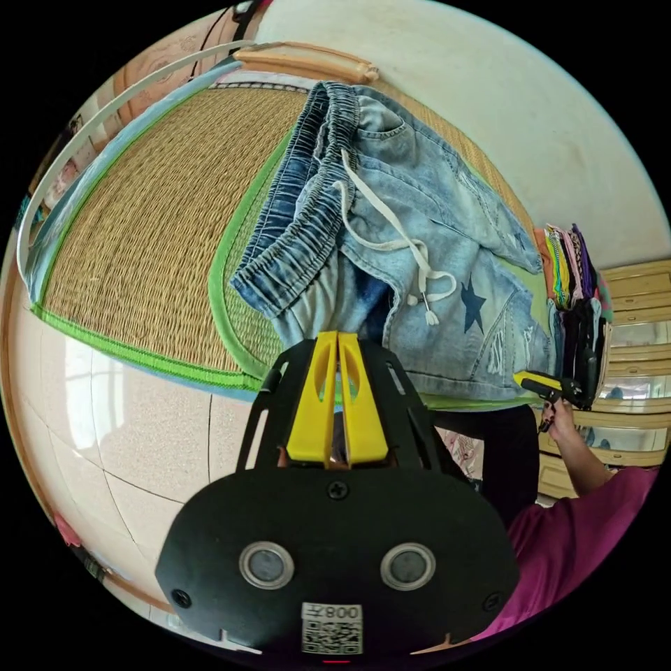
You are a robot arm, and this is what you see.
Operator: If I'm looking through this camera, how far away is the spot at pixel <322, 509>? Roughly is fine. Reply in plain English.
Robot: From the lens, the spot at pixel <322, 509> is about 4 cm away.
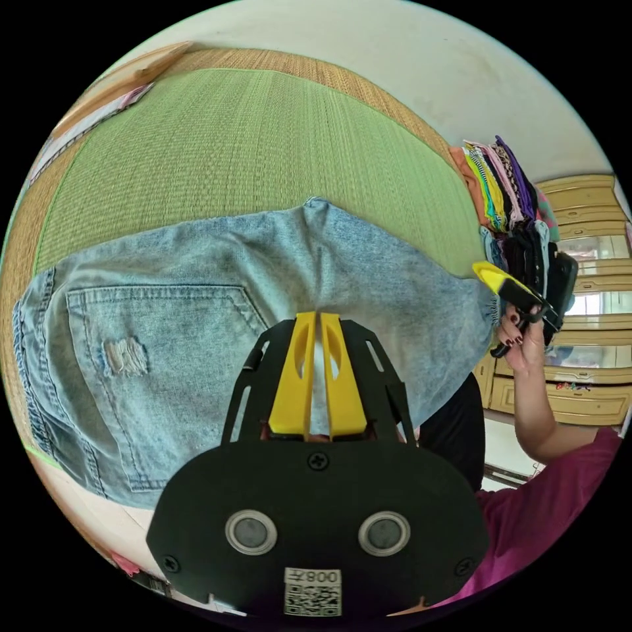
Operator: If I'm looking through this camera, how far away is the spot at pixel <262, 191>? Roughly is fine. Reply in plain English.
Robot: From the lens, the spot at pixel <262, 191> is about 26 cm away.
